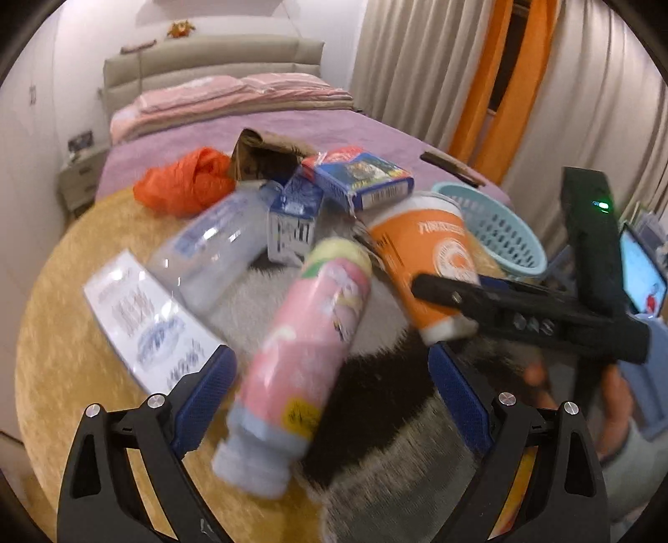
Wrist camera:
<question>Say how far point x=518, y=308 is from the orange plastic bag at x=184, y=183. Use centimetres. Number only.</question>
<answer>28.8</answer>
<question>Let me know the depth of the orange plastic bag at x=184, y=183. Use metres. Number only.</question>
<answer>0.219</answer>
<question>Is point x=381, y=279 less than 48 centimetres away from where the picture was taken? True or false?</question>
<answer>True</answer>
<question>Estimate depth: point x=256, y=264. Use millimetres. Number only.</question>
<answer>197</answer>
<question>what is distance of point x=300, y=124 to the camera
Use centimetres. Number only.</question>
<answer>116.6</answer>
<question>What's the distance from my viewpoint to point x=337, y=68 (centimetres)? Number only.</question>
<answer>207.9</answer>
